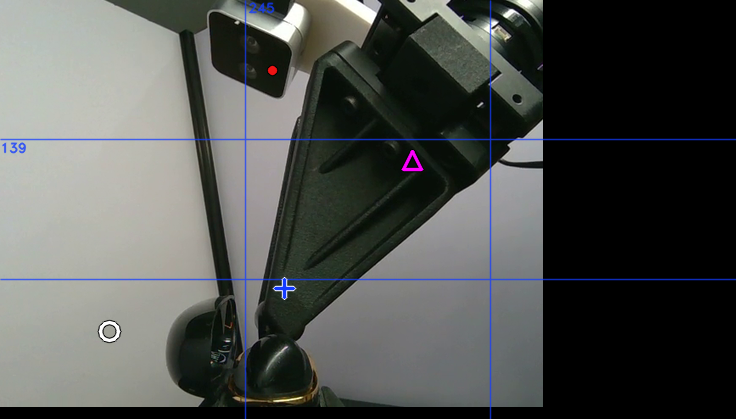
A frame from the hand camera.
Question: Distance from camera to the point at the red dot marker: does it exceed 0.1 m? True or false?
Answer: True

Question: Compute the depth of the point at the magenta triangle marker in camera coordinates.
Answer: 0.125 m

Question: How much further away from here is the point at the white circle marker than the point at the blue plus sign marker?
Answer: 0.571 m

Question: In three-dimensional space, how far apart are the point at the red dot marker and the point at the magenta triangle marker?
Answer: 0.080 m

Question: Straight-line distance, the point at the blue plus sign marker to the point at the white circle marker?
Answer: 0.683 m

